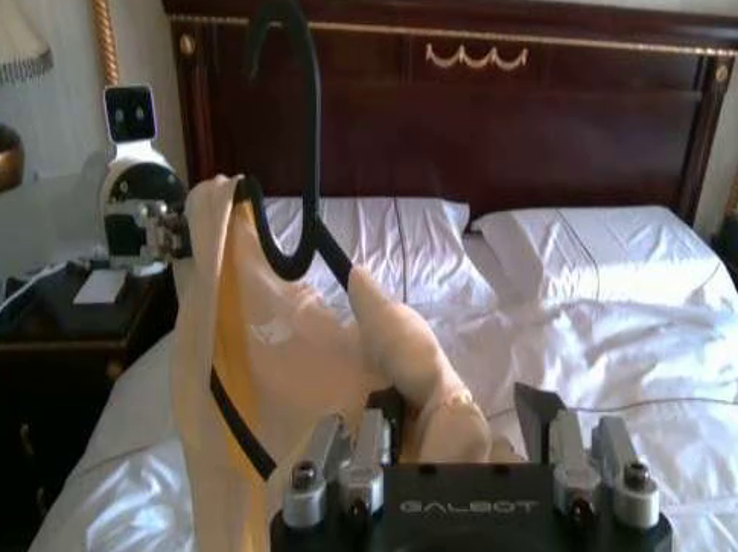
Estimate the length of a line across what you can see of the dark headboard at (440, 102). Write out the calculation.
Real span: about 188.9 cm
Edges: (179, 81), (714, 124)
Span in pixels = sqrt((714 - 179)^2 + (124 - 81)^2) = 537 px
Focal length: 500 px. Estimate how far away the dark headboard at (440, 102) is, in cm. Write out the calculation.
Depth = focal length * real span / span in pixels = 500 * 188.9 / 537 = 175.9 cm
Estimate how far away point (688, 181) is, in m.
1.92
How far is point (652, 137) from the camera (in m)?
1.86
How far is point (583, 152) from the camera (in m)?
1.84
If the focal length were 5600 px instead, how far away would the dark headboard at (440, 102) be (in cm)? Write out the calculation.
Depth = focal length * real span / span in pixels = 5600 * 188.9 / 537 = 1969.9 cm
